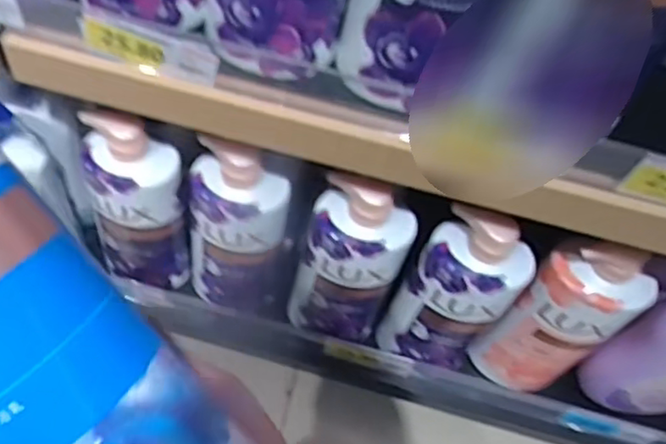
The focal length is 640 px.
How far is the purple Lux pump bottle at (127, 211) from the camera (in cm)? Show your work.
Edge pixels: (127, 115), (141, 283)
Physical size ≈ 17.0 cm
Size in the image = √((141 - 127)² + (283 - 115)²) = 169 px
Depth = focal length × physical size / size in the image = 640 × 17.0 / 169 = 64.4 cm
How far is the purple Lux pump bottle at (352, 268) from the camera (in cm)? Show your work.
Edge pixels: (376, 181), (332, 336)
Physical size ≈ 15.8 cm
Size in the image = √((376 - 332)² + (336 - 181)²) = 161 px
Depth = focal length × physical size / size in the image = 640 × 15.8 / 161 = 62.8 cm
